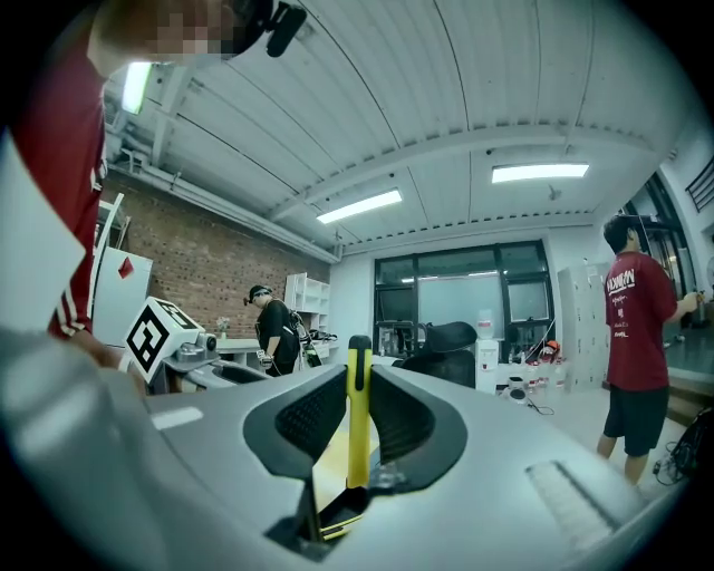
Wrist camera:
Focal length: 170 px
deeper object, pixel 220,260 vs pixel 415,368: pixel 220,260
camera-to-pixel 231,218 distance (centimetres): 201
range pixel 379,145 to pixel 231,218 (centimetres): 220
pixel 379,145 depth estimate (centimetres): 144
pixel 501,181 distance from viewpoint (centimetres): 122
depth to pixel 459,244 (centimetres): 294
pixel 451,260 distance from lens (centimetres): 313
